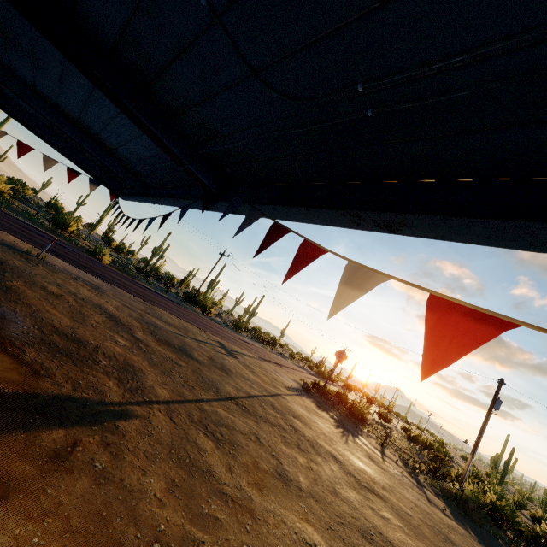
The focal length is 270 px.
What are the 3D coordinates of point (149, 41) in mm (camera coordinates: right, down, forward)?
(-923, -1735, 2045)

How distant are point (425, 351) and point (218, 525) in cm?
515

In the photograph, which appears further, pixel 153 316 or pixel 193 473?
pixel 153 316

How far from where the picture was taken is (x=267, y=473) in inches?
269

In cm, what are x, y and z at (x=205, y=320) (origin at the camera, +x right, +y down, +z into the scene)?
(-704, 483, 2834)

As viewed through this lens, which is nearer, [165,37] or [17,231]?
[165,37]

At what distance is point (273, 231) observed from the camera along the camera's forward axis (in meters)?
2.29

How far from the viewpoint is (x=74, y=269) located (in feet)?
46.4

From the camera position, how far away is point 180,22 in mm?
1739

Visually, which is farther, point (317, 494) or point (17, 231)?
point (17, 231)

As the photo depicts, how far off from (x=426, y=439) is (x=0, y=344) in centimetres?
5003

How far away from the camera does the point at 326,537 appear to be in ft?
18.9

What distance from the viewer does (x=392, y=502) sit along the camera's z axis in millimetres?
9898

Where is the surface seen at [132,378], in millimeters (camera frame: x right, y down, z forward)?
(-3760, 2783, 7270)

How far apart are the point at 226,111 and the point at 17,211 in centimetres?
2820

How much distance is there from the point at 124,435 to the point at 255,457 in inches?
145

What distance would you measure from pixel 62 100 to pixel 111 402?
18.5 ft

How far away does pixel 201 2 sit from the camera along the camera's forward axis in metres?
1.51

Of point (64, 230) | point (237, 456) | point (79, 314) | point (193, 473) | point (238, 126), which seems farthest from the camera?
point (64, 230)

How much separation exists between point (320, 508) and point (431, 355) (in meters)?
7.79

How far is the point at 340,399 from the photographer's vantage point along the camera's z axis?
29078 mm

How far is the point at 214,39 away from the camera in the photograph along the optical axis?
1.71 m

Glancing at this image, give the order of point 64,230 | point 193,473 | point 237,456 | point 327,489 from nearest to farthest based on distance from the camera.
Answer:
point 193,473, point 237,456, point 327,489, point 64,230
